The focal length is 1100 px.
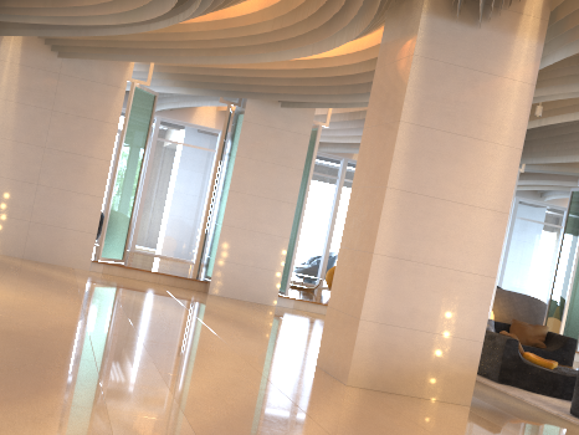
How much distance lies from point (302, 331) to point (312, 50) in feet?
13.3

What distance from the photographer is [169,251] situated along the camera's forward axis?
27049mm

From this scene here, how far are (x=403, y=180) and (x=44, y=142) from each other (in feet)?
34.2

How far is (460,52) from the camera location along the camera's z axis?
33.8ft

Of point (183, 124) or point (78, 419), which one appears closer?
point (78, 419)

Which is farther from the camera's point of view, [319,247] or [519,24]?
[319,247]

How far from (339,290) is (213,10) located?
4.34 metres

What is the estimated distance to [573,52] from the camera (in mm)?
10547

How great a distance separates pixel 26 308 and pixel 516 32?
5.59 metres

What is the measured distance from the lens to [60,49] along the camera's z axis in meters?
19.0

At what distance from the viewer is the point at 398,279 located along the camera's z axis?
402 inches

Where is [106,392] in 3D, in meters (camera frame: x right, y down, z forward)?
(-1.20, 1.15, 7.24)

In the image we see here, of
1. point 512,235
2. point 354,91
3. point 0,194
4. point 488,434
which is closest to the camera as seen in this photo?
point 488,434

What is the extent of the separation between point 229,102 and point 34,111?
3409 mm

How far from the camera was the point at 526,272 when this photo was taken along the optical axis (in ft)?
95.1

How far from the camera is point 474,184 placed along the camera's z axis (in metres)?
10.4

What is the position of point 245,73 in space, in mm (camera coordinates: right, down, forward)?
(-729, -2390, 18535)

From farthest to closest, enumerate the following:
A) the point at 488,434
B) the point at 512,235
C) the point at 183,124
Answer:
the point at 512,235
the point at 183,124
the point at 488,434

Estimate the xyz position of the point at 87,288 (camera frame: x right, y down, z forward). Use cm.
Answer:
(-280, 100, 1539)

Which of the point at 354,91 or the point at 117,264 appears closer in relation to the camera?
the point at 354,91

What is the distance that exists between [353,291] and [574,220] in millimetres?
12357

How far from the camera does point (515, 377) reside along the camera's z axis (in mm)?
13153

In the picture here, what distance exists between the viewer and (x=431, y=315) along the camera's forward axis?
405 inches
